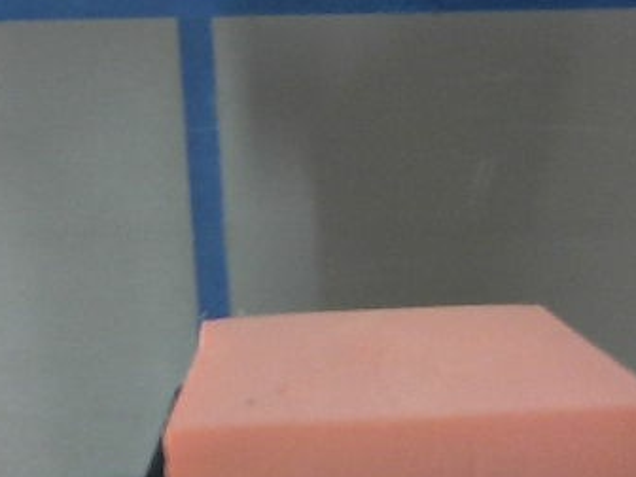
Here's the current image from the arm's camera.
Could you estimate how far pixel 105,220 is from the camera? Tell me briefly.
Estimated at 26.8 centimetres.
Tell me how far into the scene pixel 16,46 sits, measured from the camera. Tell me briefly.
Roughly 25.5 centimetres.
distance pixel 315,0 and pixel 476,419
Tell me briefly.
Estimated: 17.1 centimetres.
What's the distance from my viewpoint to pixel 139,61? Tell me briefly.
Close to 25.5 centimetres.
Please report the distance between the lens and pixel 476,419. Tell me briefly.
It's about 10.6 centimetres away.
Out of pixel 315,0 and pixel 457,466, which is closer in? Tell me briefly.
It's pixel 457,466.
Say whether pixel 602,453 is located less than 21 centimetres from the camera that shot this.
yes
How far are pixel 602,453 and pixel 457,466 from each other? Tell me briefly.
My estimate is 1.8 centimetres.
